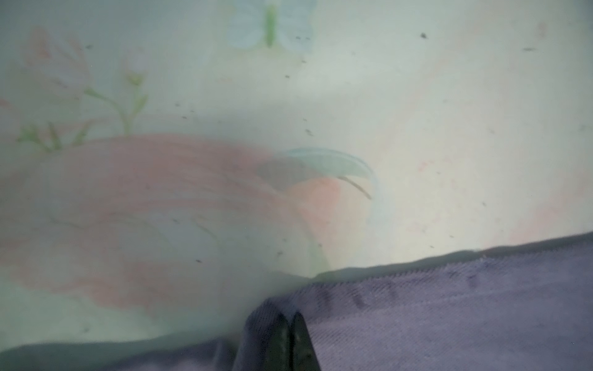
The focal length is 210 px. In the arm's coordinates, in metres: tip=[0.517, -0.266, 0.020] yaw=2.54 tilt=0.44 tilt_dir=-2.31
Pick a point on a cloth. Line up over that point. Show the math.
Cloth: at (449, 305)
Where the gripper would land: (292, 310)
Error right in the image ≈ 0.076 m
Error up in the image ≈ -0.001 m
Image right, in the arm's axes = (cos(yaw), sin(yaw)) = (cos(2.54), sin(2.54)) = (-0.824, 0.566)
Image up, in the arm's axes = (-sin(yaw), cos(yaw)) = (-0.566, -0.824)
Move = error right · image right + error up · image up = 0.076 · (-0.824, 0.566) + (-0.001) · (-0.566, -0.824) = (-0.062, 0.044) m
New position = tip + move = (0.517, -0.266) + (-0.062, 0.044) = (0.455, -0.222) m
Length of the move = √((-0.062)² + 0.044²) = 0.076 m
Lined up to begin with (within 0.02 m)? 0.076 ≥ 0.02, so no
